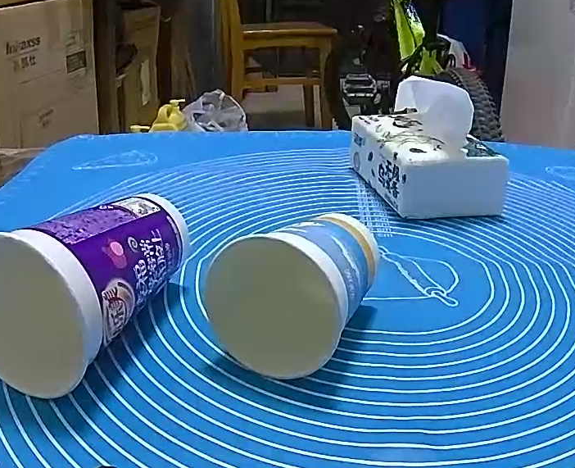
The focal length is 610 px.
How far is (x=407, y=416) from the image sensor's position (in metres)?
0.252

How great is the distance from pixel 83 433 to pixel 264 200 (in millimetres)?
277

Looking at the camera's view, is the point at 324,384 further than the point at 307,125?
No

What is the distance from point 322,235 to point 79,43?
43.17 inches

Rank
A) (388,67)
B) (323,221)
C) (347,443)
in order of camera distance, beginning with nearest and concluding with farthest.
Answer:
(347,443)
(323,221)
(388,67)

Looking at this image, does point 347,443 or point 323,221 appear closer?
point 347,443

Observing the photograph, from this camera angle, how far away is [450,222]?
448 millimetres

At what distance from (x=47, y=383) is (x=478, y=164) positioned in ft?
1.090

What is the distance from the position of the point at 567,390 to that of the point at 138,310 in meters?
0.217

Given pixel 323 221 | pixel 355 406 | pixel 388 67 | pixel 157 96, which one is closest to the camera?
pixel 355 406

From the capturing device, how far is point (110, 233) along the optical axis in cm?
28.4

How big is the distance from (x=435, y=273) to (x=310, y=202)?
0.142m

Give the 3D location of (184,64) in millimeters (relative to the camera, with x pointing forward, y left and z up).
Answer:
(2083, 363, 602)

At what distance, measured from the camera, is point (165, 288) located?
35.8 cm

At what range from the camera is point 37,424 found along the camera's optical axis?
245 mm

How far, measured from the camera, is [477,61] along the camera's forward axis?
2.210 m

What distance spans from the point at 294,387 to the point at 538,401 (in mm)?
114

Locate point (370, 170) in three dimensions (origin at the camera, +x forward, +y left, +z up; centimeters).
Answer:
(50.1, -6.8, 5.3)

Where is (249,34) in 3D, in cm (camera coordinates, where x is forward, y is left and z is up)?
(210.8, 14.2, 71.8)

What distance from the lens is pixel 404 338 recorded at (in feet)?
1.006

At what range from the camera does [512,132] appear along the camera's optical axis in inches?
75.27

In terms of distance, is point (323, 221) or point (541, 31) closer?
point (323, 221)

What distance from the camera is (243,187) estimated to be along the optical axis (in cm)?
51.3
